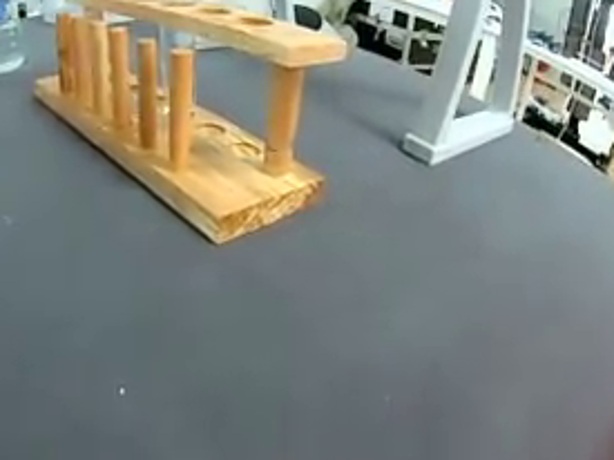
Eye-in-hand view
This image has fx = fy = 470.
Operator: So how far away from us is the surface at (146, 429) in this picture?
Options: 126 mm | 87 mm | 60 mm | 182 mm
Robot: 126 mm
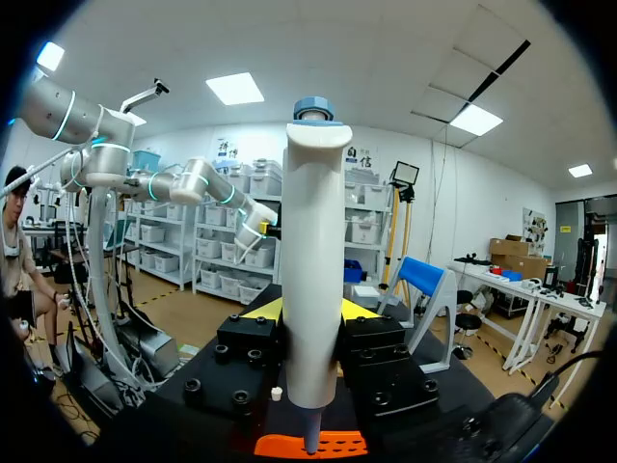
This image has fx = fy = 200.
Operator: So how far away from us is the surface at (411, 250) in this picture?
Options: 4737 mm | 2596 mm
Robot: 2596 mm
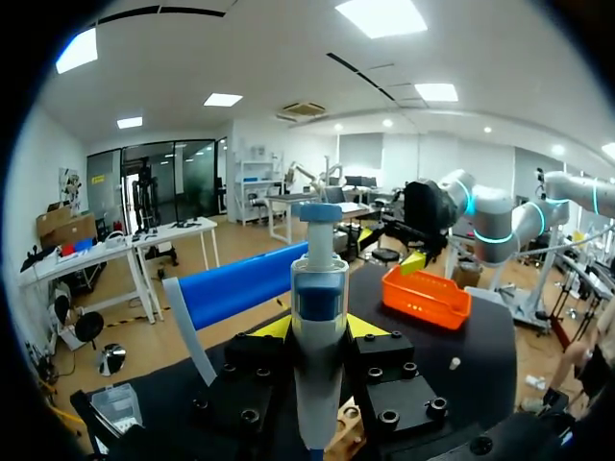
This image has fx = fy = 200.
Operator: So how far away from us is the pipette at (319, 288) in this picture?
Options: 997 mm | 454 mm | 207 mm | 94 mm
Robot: 94 mm
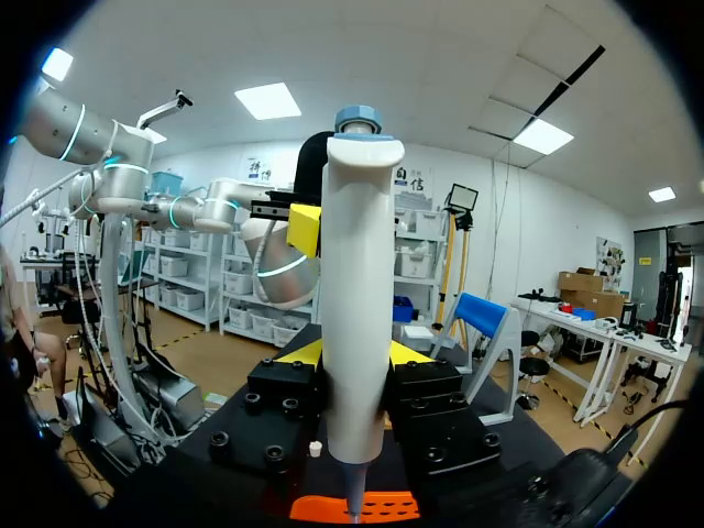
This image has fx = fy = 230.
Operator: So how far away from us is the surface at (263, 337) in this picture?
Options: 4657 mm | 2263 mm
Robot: 2263 mm
